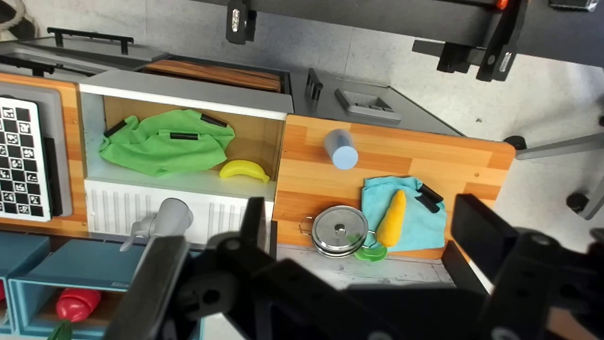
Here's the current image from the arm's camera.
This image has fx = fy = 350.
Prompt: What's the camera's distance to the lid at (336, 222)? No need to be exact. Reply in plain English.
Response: Measured from the camera, the lid at (336, 222) is 62 centimeters away.

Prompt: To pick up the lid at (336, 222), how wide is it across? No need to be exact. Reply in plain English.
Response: The lid at (336, 222) is roughly 10 centimeters across.

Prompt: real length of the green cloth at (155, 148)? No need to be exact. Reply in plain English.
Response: The physical length of the green cloth at (155, 148) comes to roughly 25 centimeters.

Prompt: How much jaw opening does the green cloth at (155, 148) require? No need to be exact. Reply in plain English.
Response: A gripper closing on the green cloth at (155, 148) needs an opening of about 11 centimeters.

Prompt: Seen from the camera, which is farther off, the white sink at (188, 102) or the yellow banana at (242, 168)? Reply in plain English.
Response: Comparing the yellow banana at (242, 168) and the white sink at (188, 102), the more distant object is the yellow banana.

